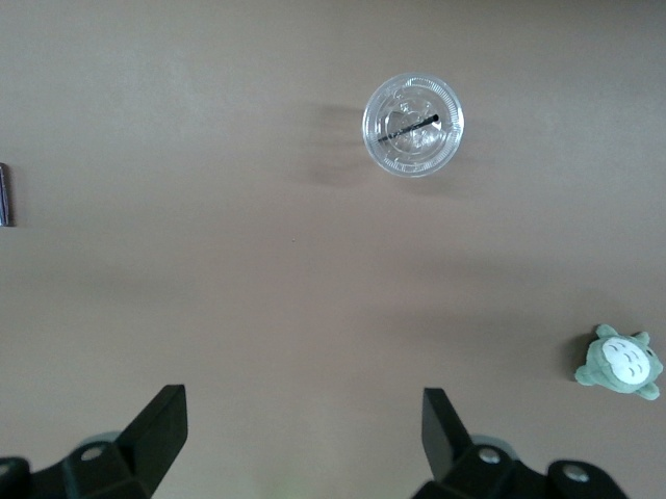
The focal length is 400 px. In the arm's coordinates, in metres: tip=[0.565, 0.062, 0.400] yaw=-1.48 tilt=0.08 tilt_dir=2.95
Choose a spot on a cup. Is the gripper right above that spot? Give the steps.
Cup: at (413, 125)
Spot straight below the gripper: (331, 239)
Offset right in the picture ~ 0.084 m
Offset up in the picture ~ 0.134 m
Picture right, in the arm's axes = (cos(yaw), sin(yaw)) = (cos(-1.48), sin(-1.48)) = (0.091, -0.996)
Picture up, in the arm's axes = (-sin(yaw), cos(yaw)) = (0.996, 0.091)
Move = offset right * picture right + offset up * picture up = 0.084 * (0.091, -0.996) + 0.134 * (0.996, 0.091) = (0.141, -0.071) m
New position = tip + move = (0.565, 0.062) + (0.141, -0.071) = (0.706, -0.009) m
Distance to move = sqrt(0.141**2 + (-0.071)**2) = 0.158 m
Lined up (within 0.02 m)? 0.158 >= 0.02, so no
